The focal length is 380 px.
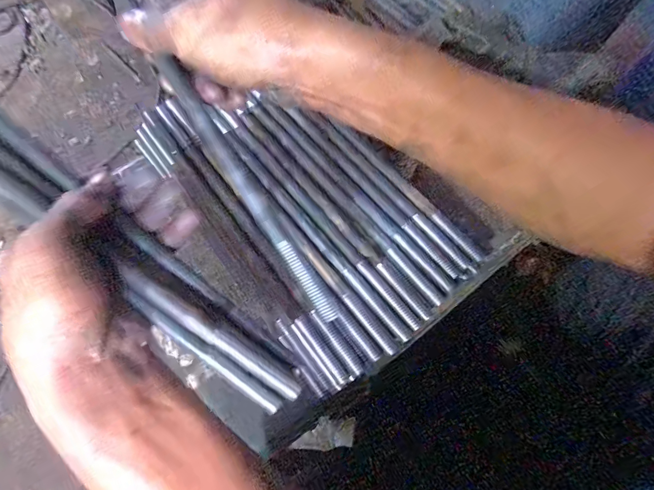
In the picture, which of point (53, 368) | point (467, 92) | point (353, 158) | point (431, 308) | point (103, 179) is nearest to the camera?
point (53, 368)

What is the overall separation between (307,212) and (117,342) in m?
0.175

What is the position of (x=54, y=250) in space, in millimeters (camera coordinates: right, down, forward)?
(-132, 2, 184)

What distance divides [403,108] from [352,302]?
0.488 feet

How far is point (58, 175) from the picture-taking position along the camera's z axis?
22.7cm

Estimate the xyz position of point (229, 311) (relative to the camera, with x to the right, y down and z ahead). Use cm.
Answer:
(-6.1, 4.2, 24.0)

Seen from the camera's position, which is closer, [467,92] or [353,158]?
[467,92]

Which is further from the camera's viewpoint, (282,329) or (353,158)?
(353,158)

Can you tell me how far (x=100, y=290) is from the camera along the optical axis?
19.7 centimetres

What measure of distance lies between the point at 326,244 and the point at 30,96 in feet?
3.216

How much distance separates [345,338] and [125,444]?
15.5 cm

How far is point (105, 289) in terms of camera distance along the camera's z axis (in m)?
0.200

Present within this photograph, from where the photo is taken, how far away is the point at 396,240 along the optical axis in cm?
31.2

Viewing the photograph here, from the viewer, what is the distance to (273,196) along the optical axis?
0.328m

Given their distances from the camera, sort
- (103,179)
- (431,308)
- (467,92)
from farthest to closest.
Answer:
(431,308) > (103,179) > (467,92)

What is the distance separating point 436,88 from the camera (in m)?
0.200

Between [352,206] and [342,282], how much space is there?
68 millimetres

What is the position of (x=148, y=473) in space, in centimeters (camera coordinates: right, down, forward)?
(-8.9, 11.4, 19.0)

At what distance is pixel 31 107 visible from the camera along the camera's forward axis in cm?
86.3

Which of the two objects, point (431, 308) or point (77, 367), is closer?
point (77, 367)

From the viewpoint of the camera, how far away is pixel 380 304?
0.296 meters

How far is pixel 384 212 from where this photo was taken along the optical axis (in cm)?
32.2
